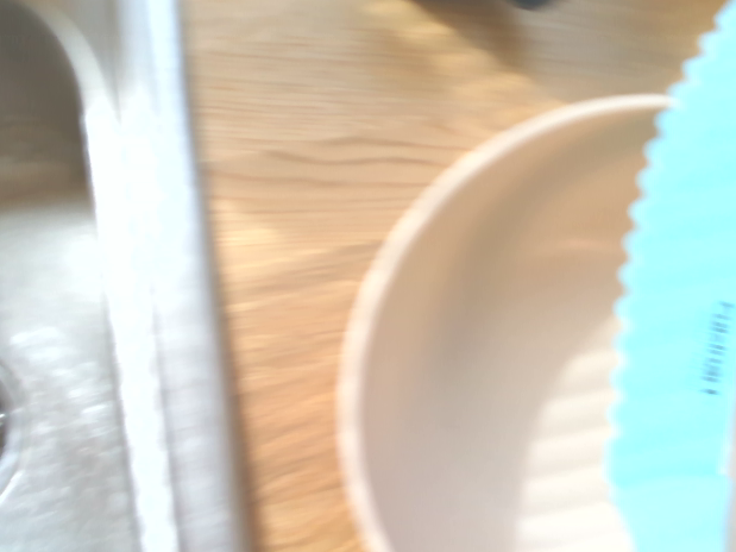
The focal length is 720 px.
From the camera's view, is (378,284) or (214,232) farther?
(214,232)

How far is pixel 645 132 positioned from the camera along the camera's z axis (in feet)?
0.874

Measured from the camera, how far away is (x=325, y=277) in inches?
12.75

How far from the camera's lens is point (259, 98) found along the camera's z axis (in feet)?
1.080

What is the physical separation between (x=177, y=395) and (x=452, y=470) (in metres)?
0.117

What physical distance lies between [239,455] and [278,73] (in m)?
0.172

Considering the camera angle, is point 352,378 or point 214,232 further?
point 214,232

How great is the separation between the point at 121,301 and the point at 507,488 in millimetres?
182

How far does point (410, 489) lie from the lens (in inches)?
10.70

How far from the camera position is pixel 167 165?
311 mm

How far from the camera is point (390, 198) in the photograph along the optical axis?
33.0cm

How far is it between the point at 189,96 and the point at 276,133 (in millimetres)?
41

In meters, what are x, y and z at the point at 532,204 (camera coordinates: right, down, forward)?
(0.066, -0.029, 0.291)

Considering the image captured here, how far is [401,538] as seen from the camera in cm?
25.0

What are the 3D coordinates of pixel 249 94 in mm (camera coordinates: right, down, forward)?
(-54, -83, 329)

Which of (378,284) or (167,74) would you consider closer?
(378,284)

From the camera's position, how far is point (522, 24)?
0.344 m

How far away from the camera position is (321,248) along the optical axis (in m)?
0.325

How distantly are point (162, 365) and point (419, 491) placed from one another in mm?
116

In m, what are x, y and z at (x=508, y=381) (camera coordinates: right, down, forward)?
(0.062, 0.046, 0.319)

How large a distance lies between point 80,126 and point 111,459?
0.145m
